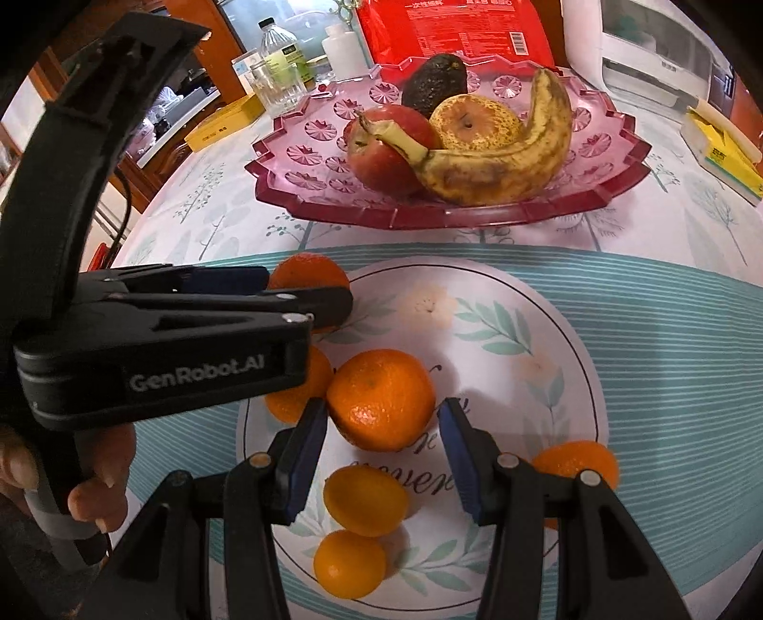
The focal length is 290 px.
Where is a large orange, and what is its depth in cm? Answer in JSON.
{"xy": [381, 400], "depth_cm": 10.8}
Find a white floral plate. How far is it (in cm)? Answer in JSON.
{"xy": [548, 334], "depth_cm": 13.4}
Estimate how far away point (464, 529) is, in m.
0.106
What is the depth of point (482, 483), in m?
0.070
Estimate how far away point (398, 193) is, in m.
0.172
